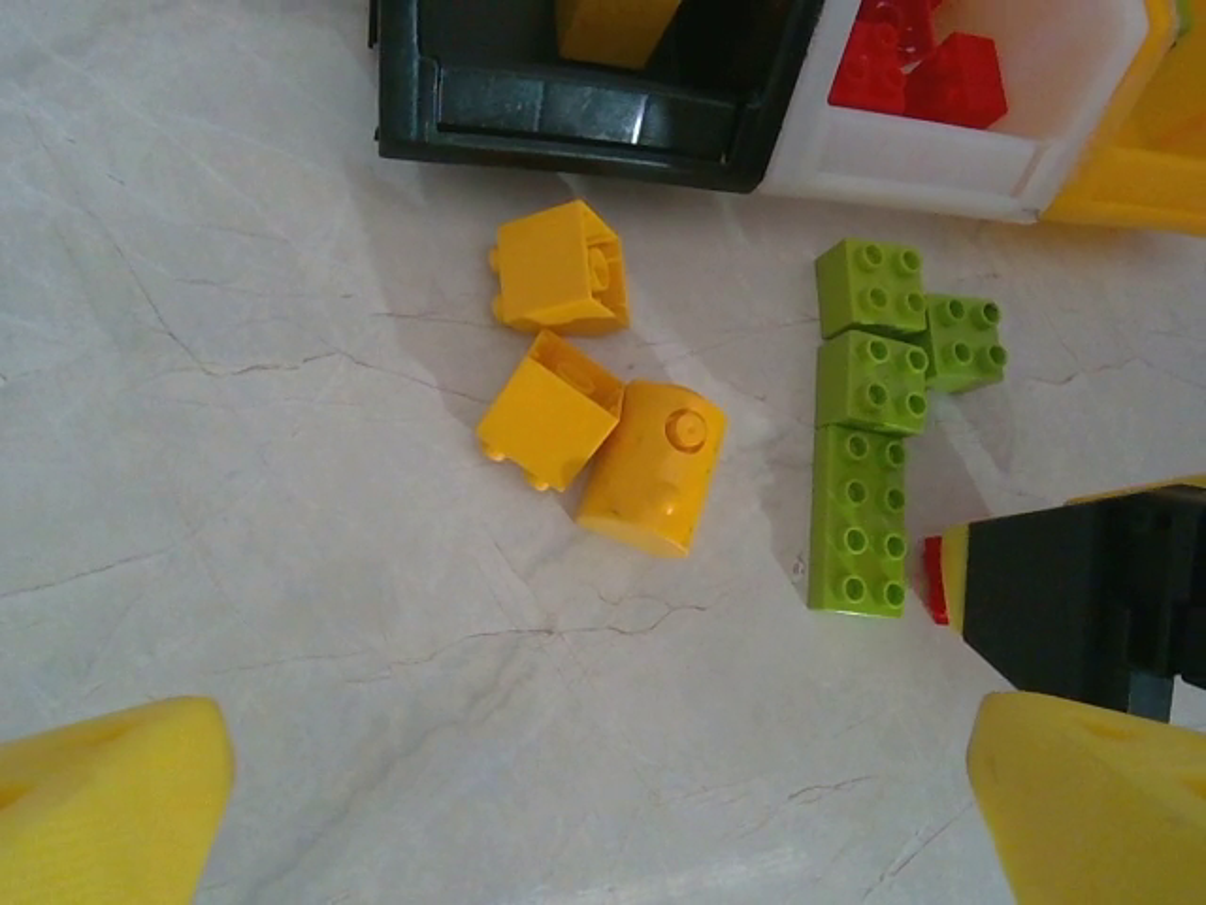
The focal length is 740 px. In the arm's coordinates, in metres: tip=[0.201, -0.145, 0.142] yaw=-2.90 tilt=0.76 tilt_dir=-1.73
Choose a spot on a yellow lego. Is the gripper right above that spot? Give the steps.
Yellow lego: pixel (558, 263)
Spot straight below the gripper: (440, 680)
Offset right in the picture ≈ 0.025 m
Offset up in the picture ≈ 0.117 m
Picture right, in the arm's axes = (cos(yaw), sin(yaw)) = (cos(-2.90), sin(-2.90)) = (-0.971, -0.239)
Picture up, in the arm's axes = (-sin(yaw), cos(yaw)) = (0.239, -0.971)
Move = offset right × picture right + offset up × picture up = 0.025 × (-0.971, -0.239) + 0.117 × (0.239, -0.971) = (0.004, -0.120) m
New position = tip + move = (0.201, -0.145) + (0.004, -0.120) = (0.205, -0.265) m
Length of the move = √(0.004² + (-0.120)²) = 0.120 m
Lined up (within 0.02 m)? 0.120 ≥ 0.02, so no
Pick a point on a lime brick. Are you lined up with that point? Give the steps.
Lime brick: pixel (869, 281)
Spot straight below the gripper: (440, 680)
Offset right in the picture ≈ 0.140 m
Offset up in the picture ≈ 0.131 m
Picture right, in the arm's axes = (cos(yaw), sin(yaw)) = (cos(-2.90), sin(-2.90)) = (-0.971, -0.239)
Picture up, in the arm's axes = (-sin(yaw), cos(yaw)) = (0.239, -0.971)
Move = offset right × picture right + offset up × picture up = 0.140 × (-0.971, -0.239) + 0.131 × (0.239, -0.971) = (-0.105, -0.161) m
New position = tip + move = (0.201, -0.145) + (-0.105, -0.161) = (0.096, -0.306) m
Length of the move = √((-0.105)² + (-0.161)²) = 0.192 m
Lined up (within 0.02 m)? 0.192 ≥ 0.02, so no
